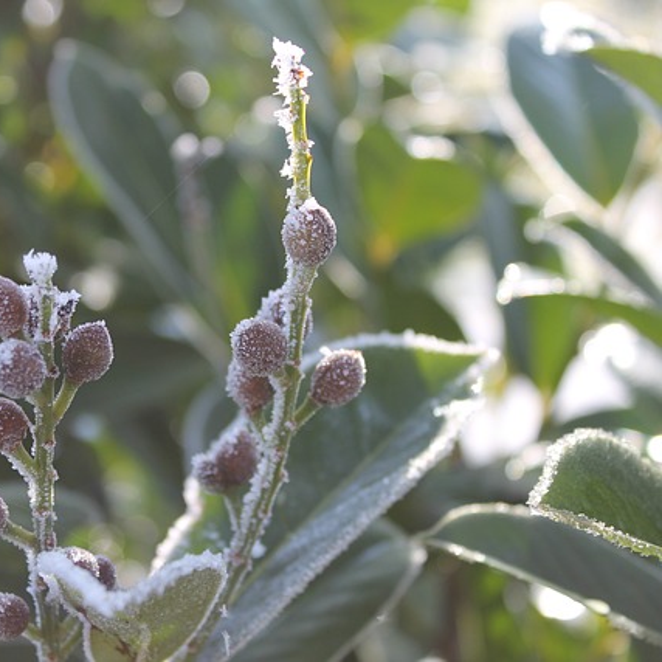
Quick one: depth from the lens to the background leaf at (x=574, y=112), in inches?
roughly 17.3 inches

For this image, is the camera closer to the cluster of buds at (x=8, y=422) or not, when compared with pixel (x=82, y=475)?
yes

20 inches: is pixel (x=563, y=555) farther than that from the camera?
no

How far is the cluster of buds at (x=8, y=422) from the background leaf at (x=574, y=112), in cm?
roughly 21.5 centimeters

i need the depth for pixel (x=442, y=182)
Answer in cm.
roughly 46.2 centimeters

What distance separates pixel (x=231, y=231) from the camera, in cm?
roughly 47.1 centimeters

